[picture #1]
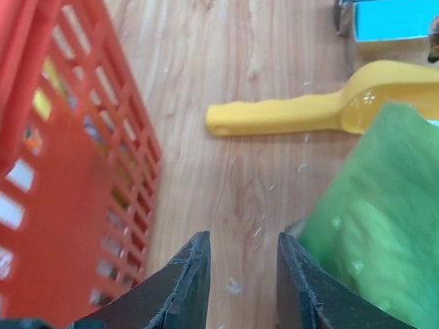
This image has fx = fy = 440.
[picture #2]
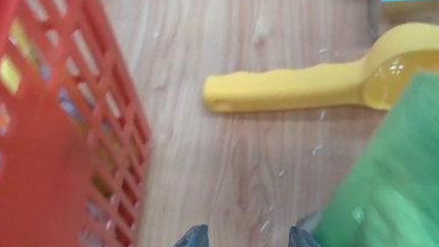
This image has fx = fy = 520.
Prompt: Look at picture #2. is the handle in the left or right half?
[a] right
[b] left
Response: [a]

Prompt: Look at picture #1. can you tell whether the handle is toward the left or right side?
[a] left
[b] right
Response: [b]

